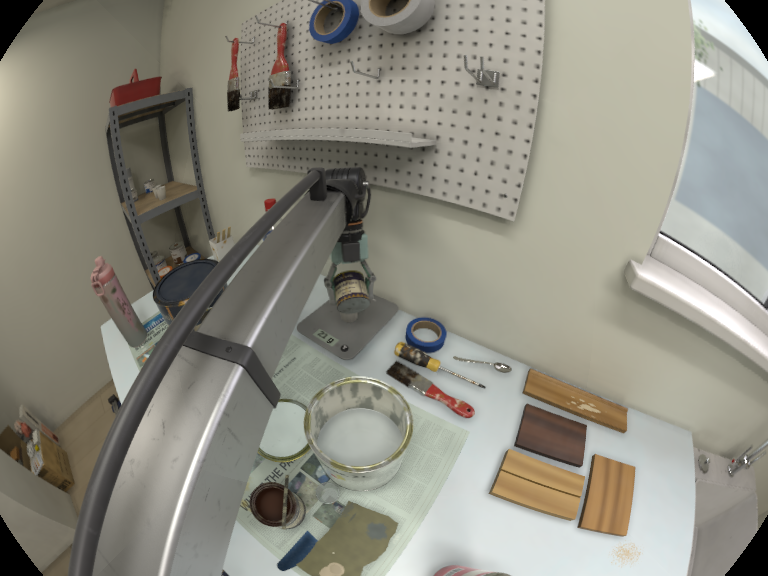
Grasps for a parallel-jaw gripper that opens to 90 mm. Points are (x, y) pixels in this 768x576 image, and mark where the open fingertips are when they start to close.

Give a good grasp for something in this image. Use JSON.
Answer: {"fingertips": [[268, 480], [303, 524]]}

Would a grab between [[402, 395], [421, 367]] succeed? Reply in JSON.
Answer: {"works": false, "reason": "blocked"}

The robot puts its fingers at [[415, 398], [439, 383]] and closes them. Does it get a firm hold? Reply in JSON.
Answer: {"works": true}

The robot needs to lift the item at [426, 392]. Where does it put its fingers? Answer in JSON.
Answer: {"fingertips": [[422, 401], [437, 382]]}

